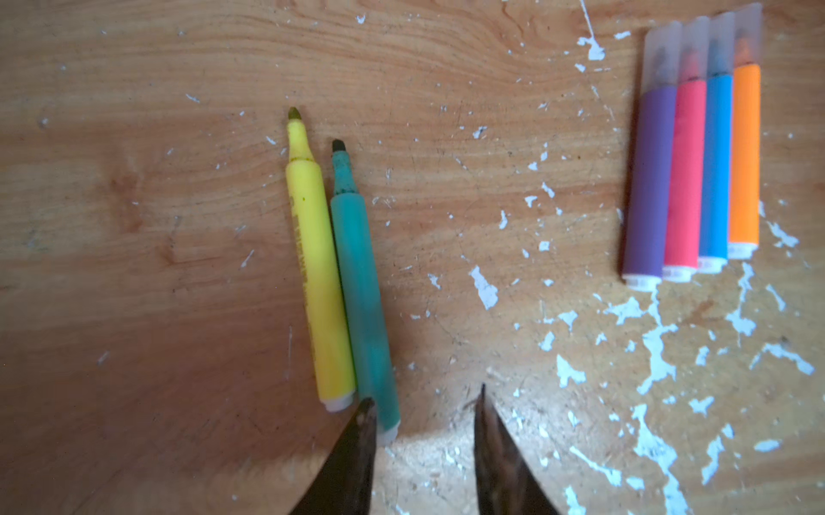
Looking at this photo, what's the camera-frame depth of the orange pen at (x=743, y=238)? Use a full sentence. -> The orange pen at (x=743, y=238) sits 14.5 centimeters from the camera.
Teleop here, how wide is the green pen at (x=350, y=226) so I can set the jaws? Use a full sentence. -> Edge to edge, the green pen at (x=350, y=226) spans 1.5 centimeters.
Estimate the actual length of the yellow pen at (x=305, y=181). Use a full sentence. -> The length of the yellow pen at (x=305, y=181) is about 12.5 centimeters.
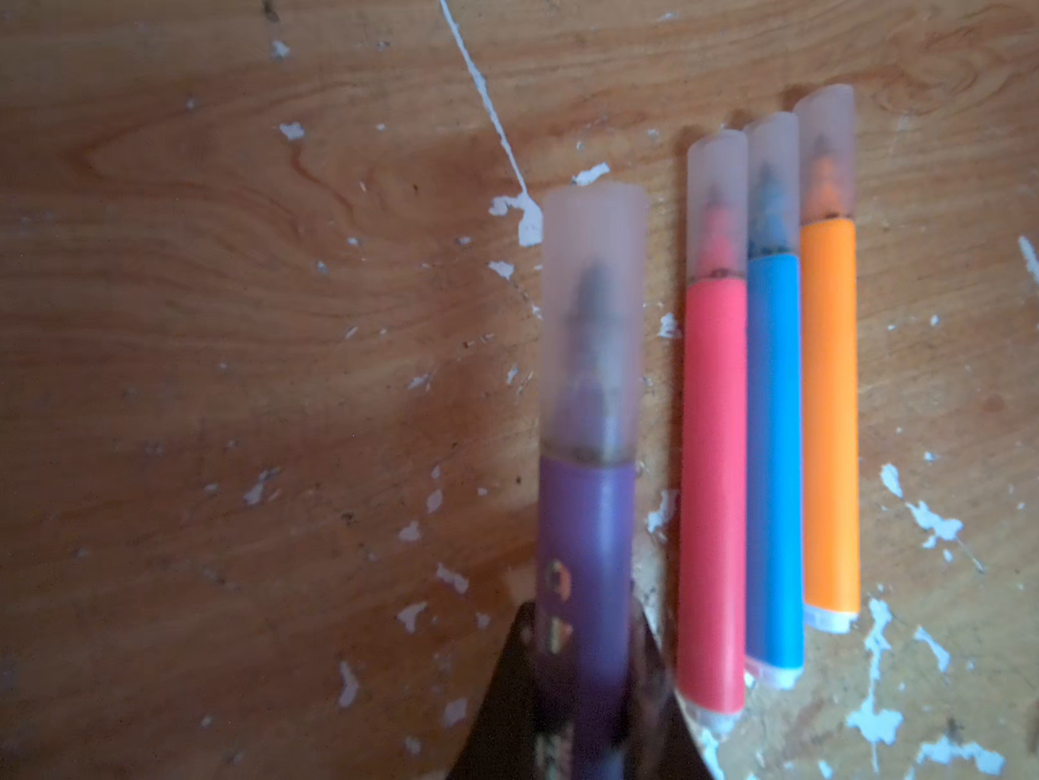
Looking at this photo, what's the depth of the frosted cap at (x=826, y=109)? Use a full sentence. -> The frosted cap at (x=826, y=109) sits 11.9 centimeters from the camera.
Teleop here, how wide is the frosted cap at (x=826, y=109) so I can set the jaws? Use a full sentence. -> Edge to edge, the frosted cap at (x=826, y=109) spans 1.5 centimeters.
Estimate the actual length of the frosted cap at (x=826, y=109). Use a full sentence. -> The length of the frosted cap at (x=826, y=109) is about 3.4 centimeters.
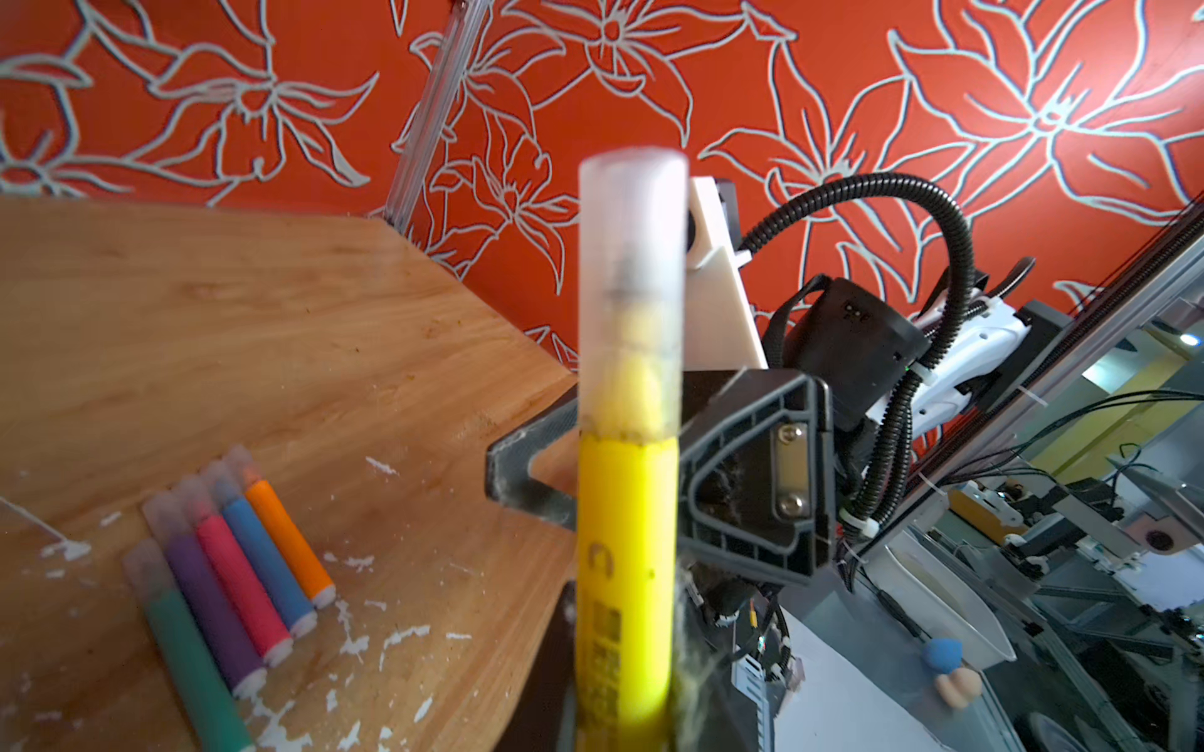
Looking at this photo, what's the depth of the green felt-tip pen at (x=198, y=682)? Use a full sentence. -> The green felt-tip pen at (x=198, y=682) sits 21.6 centimeters from the camera.
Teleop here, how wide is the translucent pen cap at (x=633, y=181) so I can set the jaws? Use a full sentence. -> Edge to edge, the translucent pen cap at (x=633, y=181) spans 1.4 centimeters.
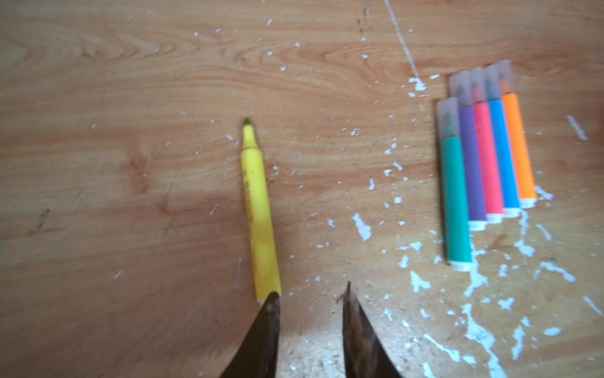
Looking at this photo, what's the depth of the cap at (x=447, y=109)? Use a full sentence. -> The cap at (x=447, y=109) sits 18.8 centimeters from the camera.
